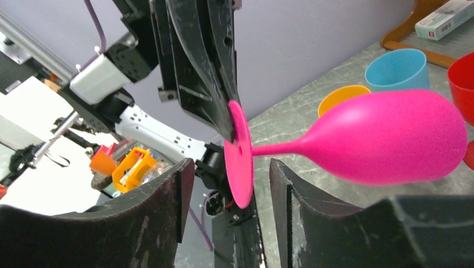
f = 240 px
Please report the left/right offset of the red cup @ (461,69) from the gripper. Use a full sentence.
Answer:
Compared with the fingertips, the red cup @ (461,69) sits off to the side by 0.292 metres to the right.
What is the depth value of the red cup @ (461,69)? Use a full sentence.
Answer:
The distance from the camera to the red cup @ (461,69) is 0.313 metres.
